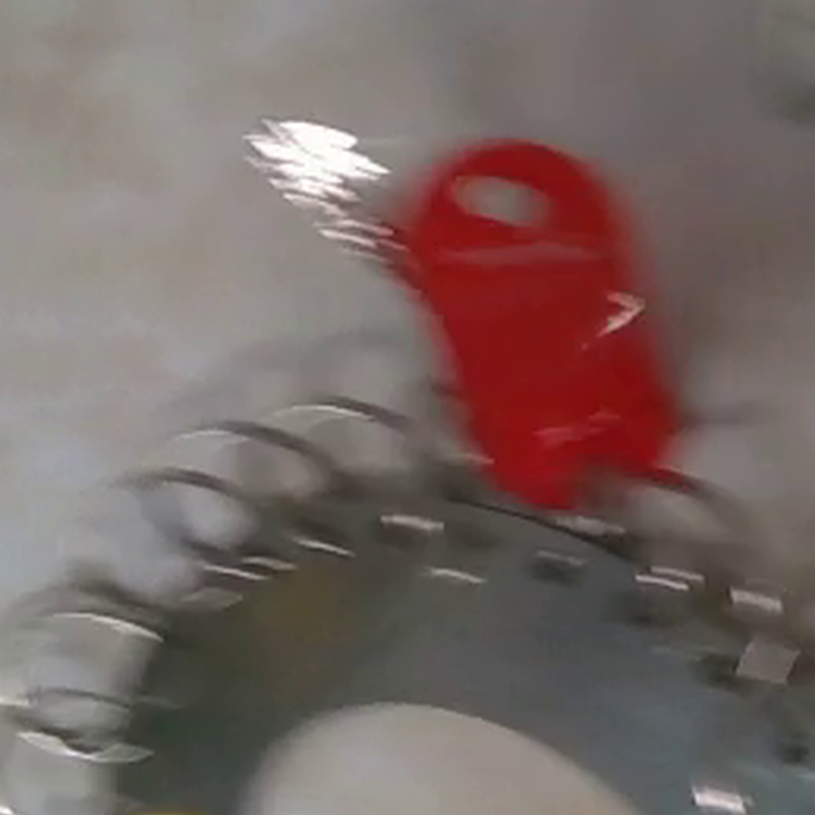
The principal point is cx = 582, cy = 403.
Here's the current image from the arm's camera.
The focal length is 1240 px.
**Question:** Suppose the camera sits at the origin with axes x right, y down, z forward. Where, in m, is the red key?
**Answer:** (-0.004, -0.009, 0.120)

